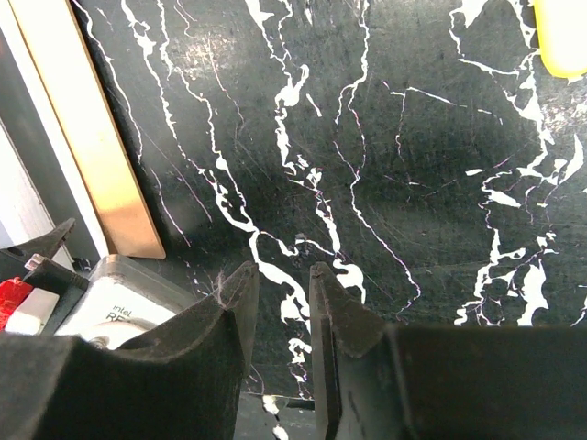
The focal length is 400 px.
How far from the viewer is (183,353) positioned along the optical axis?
65 millimetres

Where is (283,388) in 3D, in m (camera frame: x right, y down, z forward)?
(-0.007, 0.121, 0.284)

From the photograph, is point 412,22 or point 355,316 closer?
point 355,316

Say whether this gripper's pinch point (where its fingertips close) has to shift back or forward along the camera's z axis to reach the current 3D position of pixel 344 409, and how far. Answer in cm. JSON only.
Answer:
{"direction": "back", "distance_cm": 9.1}

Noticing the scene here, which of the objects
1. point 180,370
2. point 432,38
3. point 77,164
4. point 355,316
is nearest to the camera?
point 180,370

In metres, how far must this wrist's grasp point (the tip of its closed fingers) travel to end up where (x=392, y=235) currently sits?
0.069

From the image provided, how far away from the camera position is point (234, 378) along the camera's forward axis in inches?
4.09

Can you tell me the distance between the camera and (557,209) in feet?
0.512

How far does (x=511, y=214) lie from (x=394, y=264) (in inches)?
2.32

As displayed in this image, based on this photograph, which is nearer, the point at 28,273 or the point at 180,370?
the point at 180,370

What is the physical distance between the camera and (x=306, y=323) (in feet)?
0.800

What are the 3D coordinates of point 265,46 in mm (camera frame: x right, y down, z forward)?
(-12, -77, 176)

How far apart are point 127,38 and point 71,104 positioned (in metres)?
0.060

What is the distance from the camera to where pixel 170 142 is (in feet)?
0.732

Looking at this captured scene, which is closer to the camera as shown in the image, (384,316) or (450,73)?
(450,73)

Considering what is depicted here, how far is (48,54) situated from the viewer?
0.740 feet

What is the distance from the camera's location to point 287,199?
0.683 feet

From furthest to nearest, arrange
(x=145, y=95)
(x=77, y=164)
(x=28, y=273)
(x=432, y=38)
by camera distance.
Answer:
(x=77, y=164), (x=145, y=95), (x=28, y=273), (x=432, y=38)

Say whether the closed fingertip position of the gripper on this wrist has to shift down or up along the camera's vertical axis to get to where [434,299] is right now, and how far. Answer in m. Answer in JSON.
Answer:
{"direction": "down", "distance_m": 0.021}

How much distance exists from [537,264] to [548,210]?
0.086 feet

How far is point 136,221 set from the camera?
25.9 cm

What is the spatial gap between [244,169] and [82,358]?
177 millimetres

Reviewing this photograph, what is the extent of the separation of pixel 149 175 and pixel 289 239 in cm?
9.5

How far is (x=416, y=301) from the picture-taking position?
0.666 feet

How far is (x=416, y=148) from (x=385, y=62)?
0.124 feet

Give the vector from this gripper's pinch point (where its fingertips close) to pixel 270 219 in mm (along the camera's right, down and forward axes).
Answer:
(-8, -19, 70)

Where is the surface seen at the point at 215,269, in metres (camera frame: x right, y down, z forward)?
(-0.049, 0.031, 0.255)
